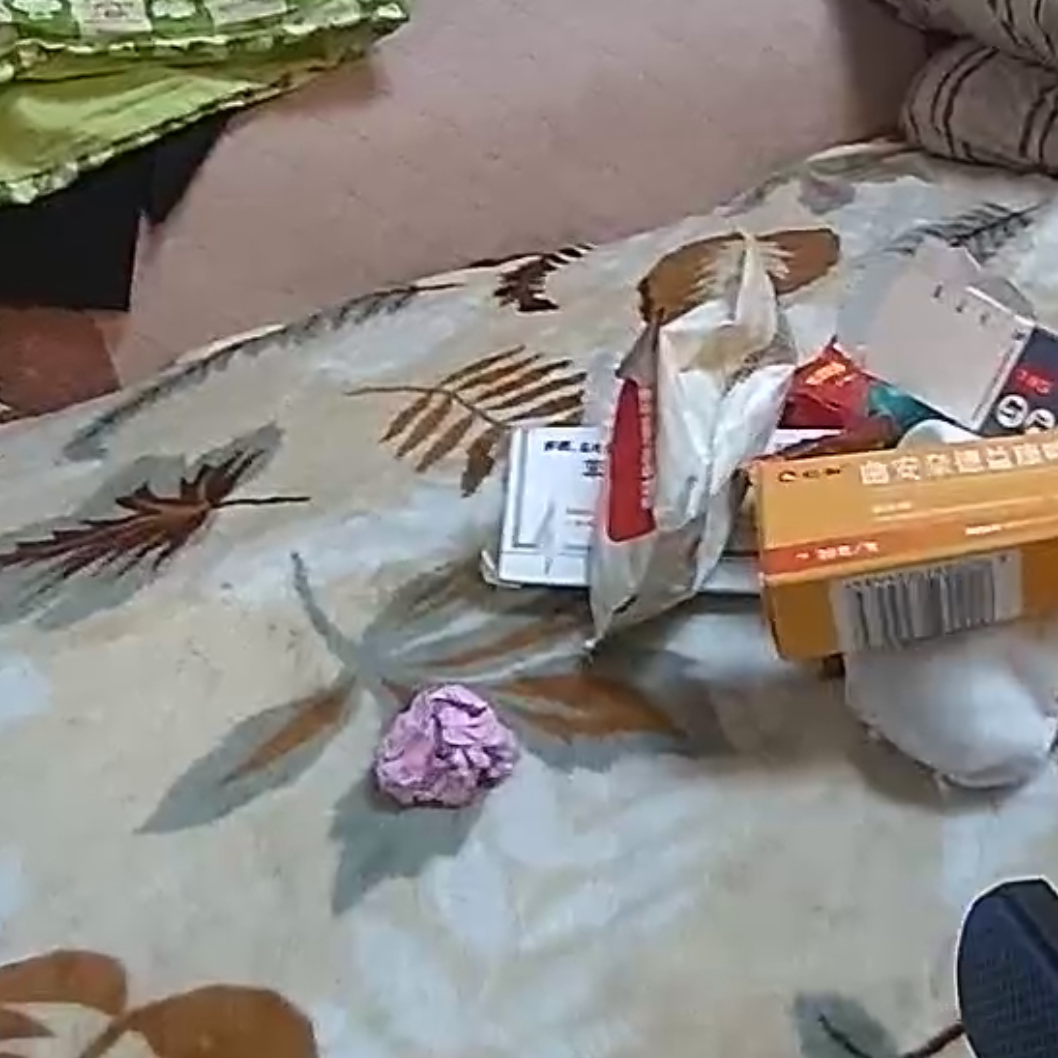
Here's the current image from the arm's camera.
> If a sideways scanning beam hits the white wad at pixel (962, 710) after the crumpled white wrapper at pixel (691, 459), is it travelling toward the left or right?
right
> If I poke the right side of the crumpled white wrapper at pixel (691, 459), as seen in the image, does it move closer to the purple paper ball at pixel (449, 749)?
yes
> If the white wad at pixel (962, 710) and the purple paper ball at pixel (449, 749) are sorted by x with reverse=True, which ends up last, the white wad at pixel (962, 710) or the purple paper ball at pixel (449, 749)?
the purple paper ball
